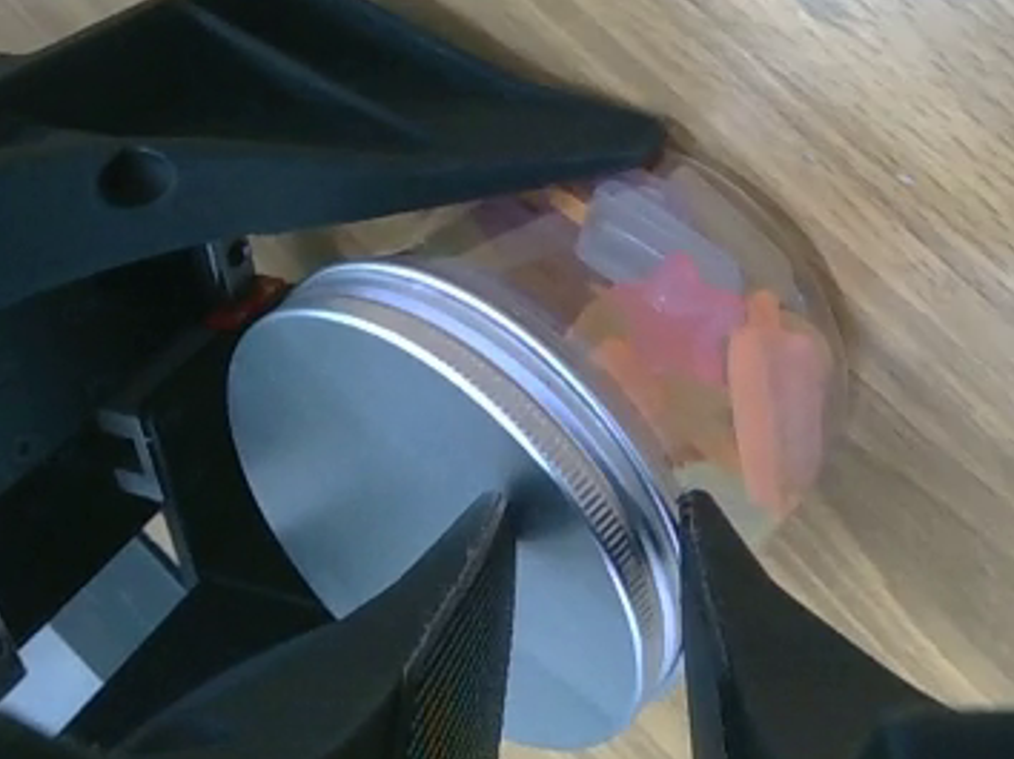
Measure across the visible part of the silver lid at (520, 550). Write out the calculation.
Real size ≈ 7.5 cm
Endpoints: (279, 309), (660, 690)
Apparent size = √((660 - 279)² + (690 - 309)²) = 539 px
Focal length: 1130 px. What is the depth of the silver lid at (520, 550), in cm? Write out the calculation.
Distance = focal length × real size / apparent size = 1130 × 7.5 / 539 = 15.7 cm
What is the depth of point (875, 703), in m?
0.079
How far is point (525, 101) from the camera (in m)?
0.185
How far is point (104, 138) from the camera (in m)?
0.147
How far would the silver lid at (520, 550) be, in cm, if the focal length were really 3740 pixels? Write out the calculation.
Distance = focal length × real size / apparent size = 3740 × 7.5 / 539 = 52.0 cm
